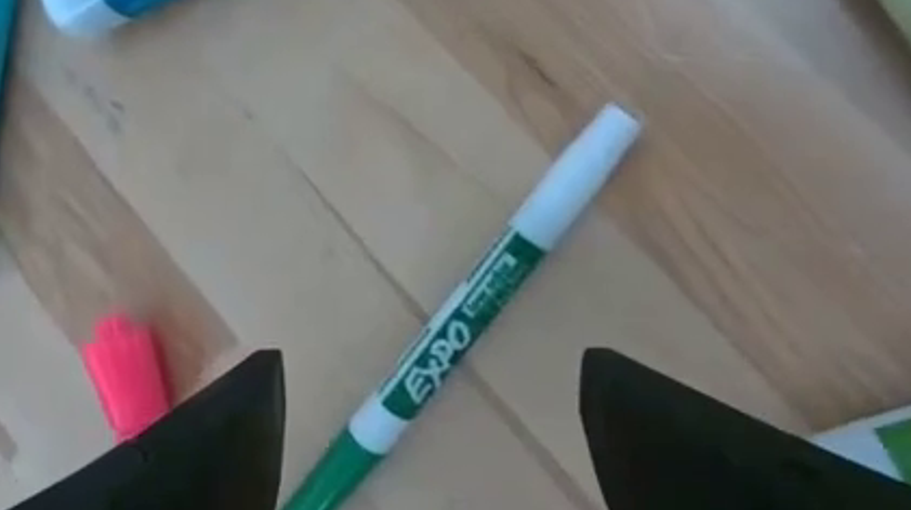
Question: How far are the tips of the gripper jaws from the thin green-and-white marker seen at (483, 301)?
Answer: approx. 3.9 cm

